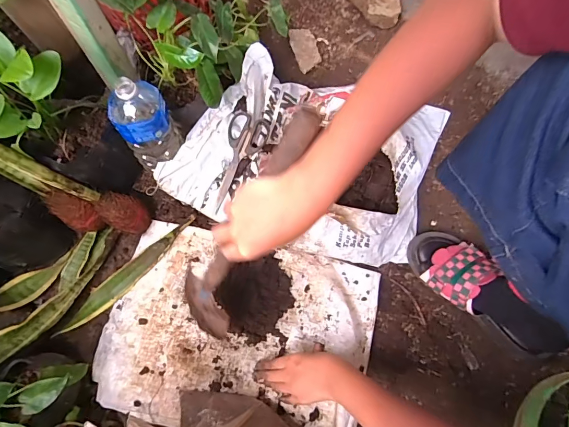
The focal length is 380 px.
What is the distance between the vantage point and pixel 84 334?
26.00 inches

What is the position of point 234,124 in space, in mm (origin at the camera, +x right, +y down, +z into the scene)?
(-94, -168, 710)

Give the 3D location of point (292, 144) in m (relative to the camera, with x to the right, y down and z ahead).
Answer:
(0.007, -0.065, 0.354)

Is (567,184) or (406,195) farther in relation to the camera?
(406,195)

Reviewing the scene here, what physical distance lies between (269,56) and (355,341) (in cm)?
59.4

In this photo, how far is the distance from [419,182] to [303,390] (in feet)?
1.436

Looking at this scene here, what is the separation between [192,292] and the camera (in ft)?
1.748

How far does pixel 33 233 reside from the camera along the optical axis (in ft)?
2.112

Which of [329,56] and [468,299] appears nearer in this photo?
[468,299]

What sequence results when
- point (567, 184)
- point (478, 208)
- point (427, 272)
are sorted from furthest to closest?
1. point (427, 272)
2. point (478, 208)
3. point (567, 184)

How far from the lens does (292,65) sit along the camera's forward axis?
87.2 centimetres

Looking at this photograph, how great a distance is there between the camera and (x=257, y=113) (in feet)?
2.374

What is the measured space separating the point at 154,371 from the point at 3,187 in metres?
0.388

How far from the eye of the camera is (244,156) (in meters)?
0.696

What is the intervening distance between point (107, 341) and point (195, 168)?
34.0cm

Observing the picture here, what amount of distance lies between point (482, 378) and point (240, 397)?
0.402 m

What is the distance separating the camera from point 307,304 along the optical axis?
66.2 cm

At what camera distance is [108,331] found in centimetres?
66.2

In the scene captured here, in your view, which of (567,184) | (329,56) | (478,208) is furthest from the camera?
(329,56)

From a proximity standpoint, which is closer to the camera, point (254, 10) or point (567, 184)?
point (567, 184)

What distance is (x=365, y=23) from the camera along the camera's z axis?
2.909ft

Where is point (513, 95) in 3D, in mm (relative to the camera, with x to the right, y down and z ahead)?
(230, -118, 376)

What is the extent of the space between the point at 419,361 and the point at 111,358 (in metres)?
0.518
